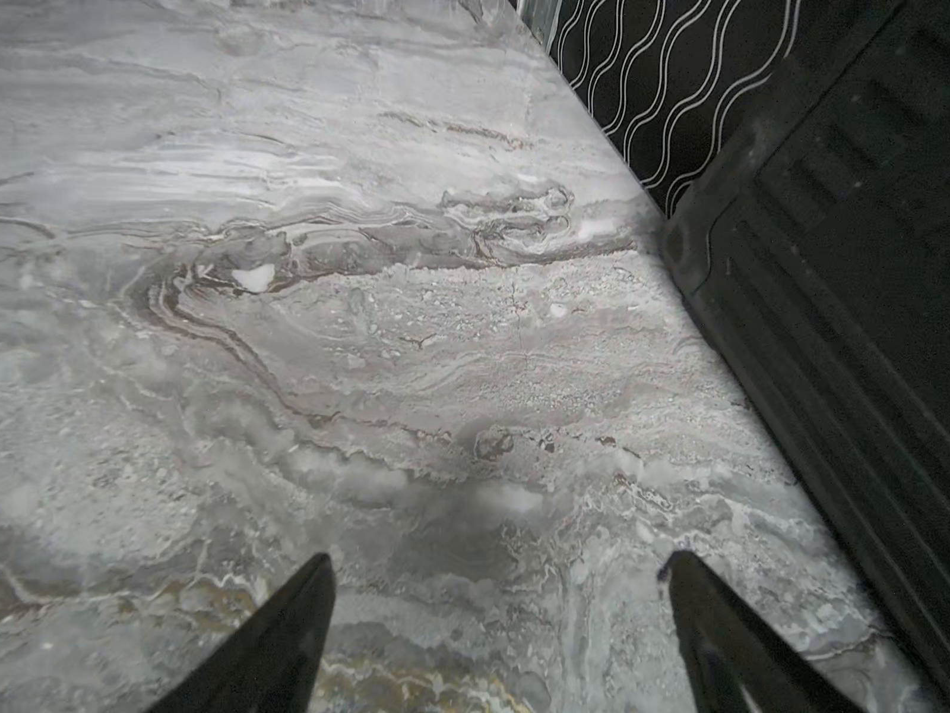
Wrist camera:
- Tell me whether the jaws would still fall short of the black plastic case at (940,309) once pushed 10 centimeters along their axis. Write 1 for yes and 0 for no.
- 0
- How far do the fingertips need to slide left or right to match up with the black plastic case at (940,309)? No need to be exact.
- right: 16 centimeters
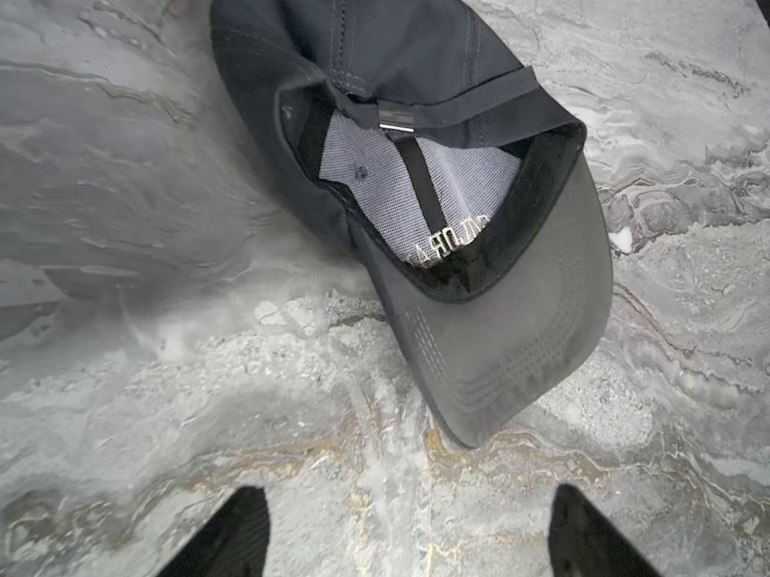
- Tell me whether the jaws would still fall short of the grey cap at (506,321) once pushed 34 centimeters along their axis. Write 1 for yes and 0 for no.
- 0
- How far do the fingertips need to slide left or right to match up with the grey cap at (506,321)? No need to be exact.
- right: 5 centimeters
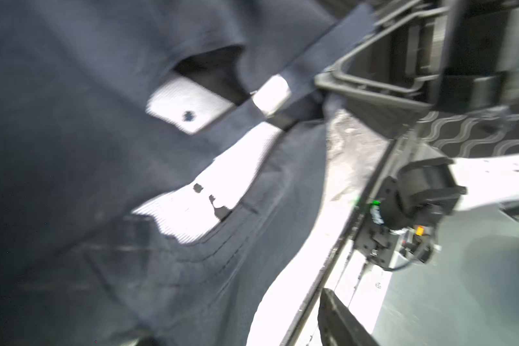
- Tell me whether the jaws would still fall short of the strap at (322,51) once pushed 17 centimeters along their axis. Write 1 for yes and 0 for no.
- 0
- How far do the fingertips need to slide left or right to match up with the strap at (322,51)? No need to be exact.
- right: 4 centimeters
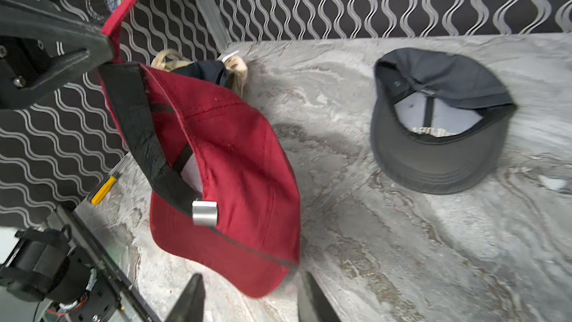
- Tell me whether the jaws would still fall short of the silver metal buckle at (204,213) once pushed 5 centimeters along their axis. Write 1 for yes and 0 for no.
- 1
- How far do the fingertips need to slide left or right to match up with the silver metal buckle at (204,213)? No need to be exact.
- left: 5 centimeters
